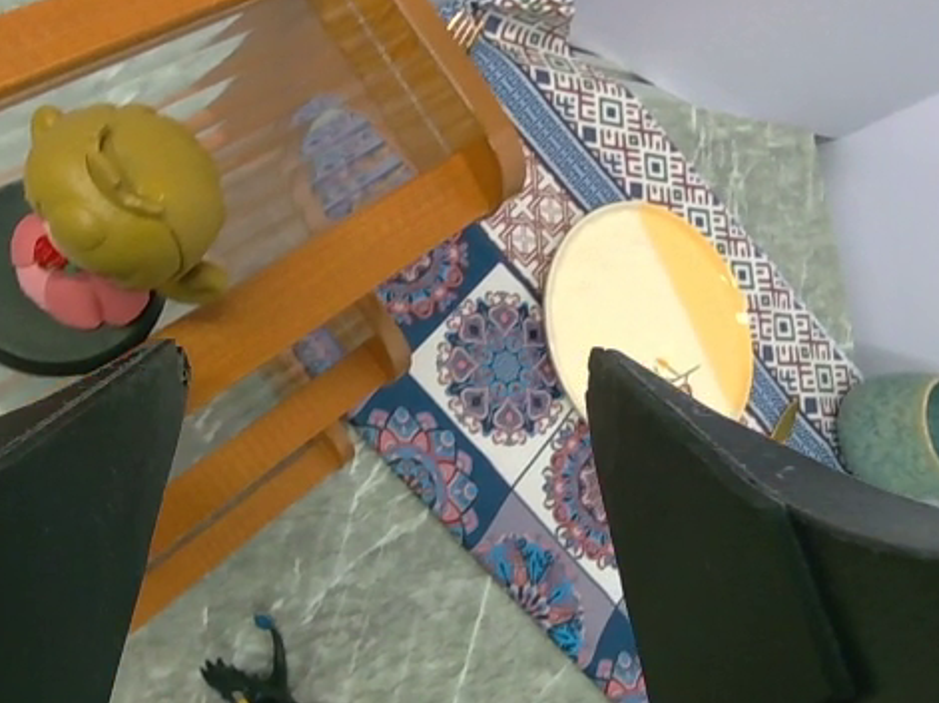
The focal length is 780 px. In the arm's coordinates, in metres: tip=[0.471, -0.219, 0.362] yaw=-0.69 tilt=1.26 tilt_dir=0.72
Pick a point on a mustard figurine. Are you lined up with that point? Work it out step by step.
Mustard figurine: at (124, 186)
Spot straight below the gripper: (134, 481)
Offset right in the picture: about -0.051 m
Offset up in the picture: about 0.025 m
Picture right, in the arm's axes = (cos(yaw), sin(yaw)) = (cos(-0.69), sin(-0.69)) = (0.771, -0.637)
Picture up, in the arm's axes = (-sin(yaw), cos(yaw)) = (0.637, 0.771)
Move = offset right * picture right + offset up * picture up = -0.051 * (0.771, -0.637) + 0.025 * (0.637, 0.771) = (-0.023, 0.052) m
New position = tip + move = (0.471, -0.219) + (-0.023, 0.052) = (0.448, -0.167) m
Distance to move = sqrt((-0.023)^2 + 0.052^2) = 0.057 m
Lined up (within 0.02 m)? 0.057 >= 0.02, so no
